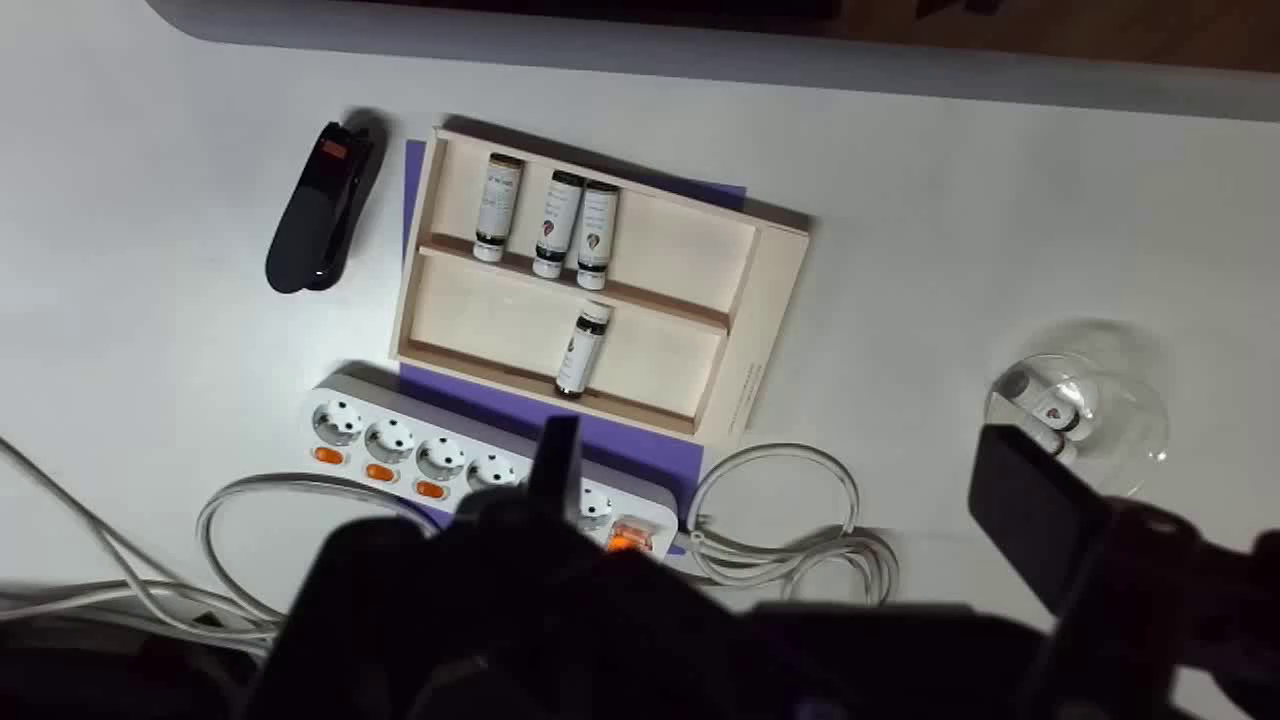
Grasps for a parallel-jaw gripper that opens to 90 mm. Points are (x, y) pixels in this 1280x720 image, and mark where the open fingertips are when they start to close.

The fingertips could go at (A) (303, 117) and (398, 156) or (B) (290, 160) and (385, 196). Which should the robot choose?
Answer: B

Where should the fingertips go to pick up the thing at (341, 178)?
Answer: [[270, 195], [381, 221]]

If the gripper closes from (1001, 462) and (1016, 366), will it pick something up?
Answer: No

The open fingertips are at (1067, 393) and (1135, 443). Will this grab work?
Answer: No

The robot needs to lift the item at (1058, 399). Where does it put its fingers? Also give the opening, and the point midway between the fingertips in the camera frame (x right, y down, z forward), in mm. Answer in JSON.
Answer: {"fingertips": [[1026, 429], [1073, 383]], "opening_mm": 53, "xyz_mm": [341, 36, 616]}

